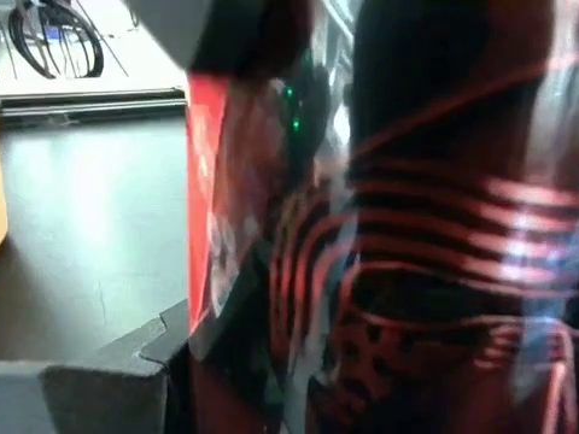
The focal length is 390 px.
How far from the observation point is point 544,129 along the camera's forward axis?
0.045 meters

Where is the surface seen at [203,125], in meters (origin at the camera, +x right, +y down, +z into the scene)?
(-0.013, -0.014, 0.062)

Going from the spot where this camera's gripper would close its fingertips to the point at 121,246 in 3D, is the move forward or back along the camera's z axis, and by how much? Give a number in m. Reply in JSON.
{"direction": "forward", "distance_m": 0.266}

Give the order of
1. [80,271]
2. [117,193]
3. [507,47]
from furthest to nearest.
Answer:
[117,193] > [80,271] > [507,47]

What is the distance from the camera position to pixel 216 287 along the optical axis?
66 mm

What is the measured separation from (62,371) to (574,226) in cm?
6.4

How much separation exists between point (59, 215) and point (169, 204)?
0.103 m

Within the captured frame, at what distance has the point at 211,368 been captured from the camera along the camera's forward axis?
2.65 inches

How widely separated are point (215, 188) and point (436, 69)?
0.036m

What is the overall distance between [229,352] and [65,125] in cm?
58.4

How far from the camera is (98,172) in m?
0.468

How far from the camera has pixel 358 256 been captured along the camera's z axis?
0.054 m

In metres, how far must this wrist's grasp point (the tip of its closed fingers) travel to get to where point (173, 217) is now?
0.343

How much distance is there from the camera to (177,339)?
0.070m

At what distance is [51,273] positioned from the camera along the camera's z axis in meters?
0.338

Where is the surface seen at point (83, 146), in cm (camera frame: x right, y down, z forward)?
(-25.9, -8.9, 51.4)

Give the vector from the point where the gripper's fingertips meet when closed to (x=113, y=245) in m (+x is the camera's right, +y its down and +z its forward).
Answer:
(-0.181, 0.007, 0.267)

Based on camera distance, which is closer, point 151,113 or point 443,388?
point 443,388

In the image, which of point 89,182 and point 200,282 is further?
point 89,182

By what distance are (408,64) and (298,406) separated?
5.3 centimetres

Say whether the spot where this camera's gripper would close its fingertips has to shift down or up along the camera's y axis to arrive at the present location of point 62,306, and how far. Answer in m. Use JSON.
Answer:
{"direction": "down", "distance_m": 0.050}

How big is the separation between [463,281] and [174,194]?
435 millimetres

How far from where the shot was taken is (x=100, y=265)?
351 mm

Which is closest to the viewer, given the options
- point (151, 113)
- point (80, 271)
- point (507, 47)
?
point (507, 47)

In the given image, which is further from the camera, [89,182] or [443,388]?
[89,182]

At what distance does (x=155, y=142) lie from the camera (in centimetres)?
54.8

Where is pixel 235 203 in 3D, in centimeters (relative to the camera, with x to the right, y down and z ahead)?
(-0.8, -0.2, 6.1)
